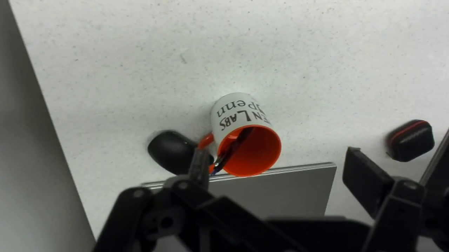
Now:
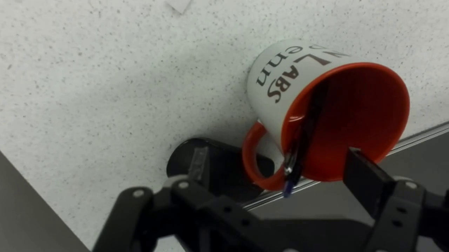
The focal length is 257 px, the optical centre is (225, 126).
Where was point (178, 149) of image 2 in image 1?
[159, 136]
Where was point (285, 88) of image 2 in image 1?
[227, 125]
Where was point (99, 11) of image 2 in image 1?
[142, 47]
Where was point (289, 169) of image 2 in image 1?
[217, 164]
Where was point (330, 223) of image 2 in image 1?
on the gripper
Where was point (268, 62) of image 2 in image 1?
[226, 104]
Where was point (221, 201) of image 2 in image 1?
on the gripper
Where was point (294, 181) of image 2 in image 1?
[217, 170]
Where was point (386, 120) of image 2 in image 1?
[271, 153]
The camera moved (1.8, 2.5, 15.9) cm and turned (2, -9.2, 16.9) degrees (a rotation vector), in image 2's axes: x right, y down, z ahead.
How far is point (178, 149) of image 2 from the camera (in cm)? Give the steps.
Same point in image 1: (159, 136)
Lens distortion: small
With the camera's turn undone = (159, 136) rotated by (-2, 9.2, -16.9) degrees = (208, 157)
Disparity in x = 208 − 178 = 30 px
Pixels from centre = 208 − 225 = -17 px
Depth = (focal length × move right − pixels from centre × move ahead) ÷ disparity = (257 × 1.8 − (-17) × 15.9) ÷ 30 = (462.6 − (-270.3)) ÷ 30 = 732.9 ÷ 30 = 24.4 cm
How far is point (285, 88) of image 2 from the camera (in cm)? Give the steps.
Same point in image 1: (227, 125)
Lens distortion: small
With the camera's turn undone = (227, 125) rotated by (-2, 9.2, -16.9) degrees = (269, 127)
Disparity in y = 127 − 88 = 39 px
Pixels from centre = 127 − 126 = 1 px
Depth = (focal length × move down − pixels from centre × move ahead) ÷ disparity = (257 × 2.5 − 1 × 15.9) ÷ 39 = (642.5 − 15.9) ÷ 39 = 626.6 ÷ 39 = 16.1 cm
